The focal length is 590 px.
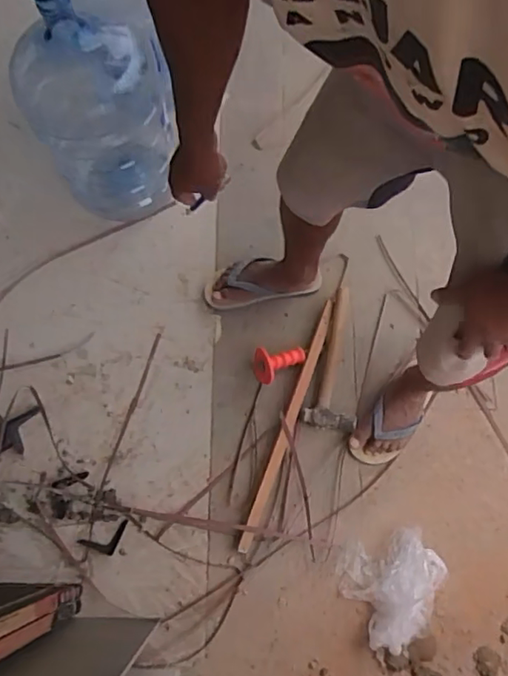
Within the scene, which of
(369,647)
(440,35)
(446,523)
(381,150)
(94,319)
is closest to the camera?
(440,35)

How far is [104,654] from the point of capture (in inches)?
38.98

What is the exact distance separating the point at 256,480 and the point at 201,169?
66.3 centimetres

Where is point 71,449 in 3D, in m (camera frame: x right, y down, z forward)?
(-0.384, 0.235, 1.235)

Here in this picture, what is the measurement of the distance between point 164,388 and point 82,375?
0.619 feet

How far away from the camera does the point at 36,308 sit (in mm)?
1354

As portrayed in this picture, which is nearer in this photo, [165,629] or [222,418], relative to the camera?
[165,629]

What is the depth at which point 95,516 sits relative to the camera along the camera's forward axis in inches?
46.42

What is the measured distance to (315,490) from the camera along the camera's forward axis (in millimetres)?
1187

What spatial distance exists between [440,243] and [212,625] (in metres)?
0.980

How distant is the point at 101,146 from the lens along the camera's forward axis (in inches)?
54.51

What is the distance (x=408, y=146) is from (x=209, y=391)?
70.8 cm

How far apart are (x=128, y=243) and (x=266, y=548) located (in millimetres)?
755

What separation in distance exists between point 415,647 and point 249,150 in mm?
1170

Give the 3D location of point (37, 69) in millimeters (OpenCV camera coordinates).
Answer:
(-404, -501, 1142)

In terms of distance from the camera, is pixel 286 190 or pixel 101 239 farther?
pixel 101 239

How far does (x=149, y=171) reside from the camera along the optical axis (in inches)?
55.50

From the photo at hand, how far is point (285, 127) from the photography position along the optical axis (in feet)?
4.999

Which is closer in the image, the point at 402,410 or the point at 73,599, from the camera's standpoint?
the point at 73,599

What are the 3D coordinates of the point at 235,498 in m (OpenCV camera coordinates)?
(-0.038, 0.327, 1.183)

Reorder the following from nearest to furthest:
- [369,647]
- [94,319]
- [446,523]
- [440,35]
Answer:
[440,35] → [369,647] → [446,523] → [94,319]

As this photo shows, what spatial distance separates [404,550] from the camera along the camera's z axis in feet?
3.667

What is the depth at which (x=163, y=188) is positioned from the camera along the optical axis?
4.637ft
